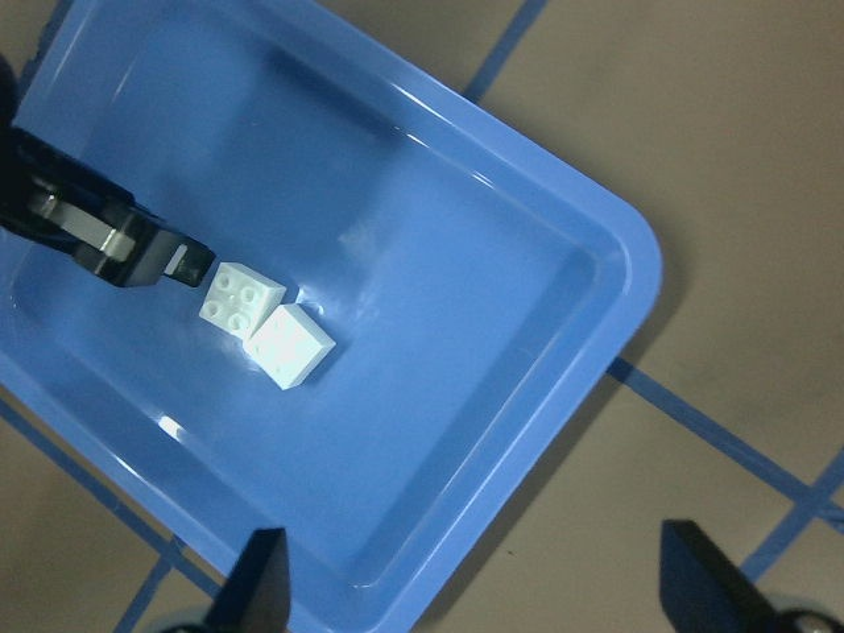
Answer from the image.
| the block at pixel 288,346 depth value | 31 cm. |
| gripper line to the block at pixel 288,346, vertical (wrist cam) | Up: 3 cm. |
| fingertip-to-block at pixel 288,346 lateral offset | Left: 8 cm. |
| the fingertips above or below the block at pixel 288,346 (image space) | Below. |
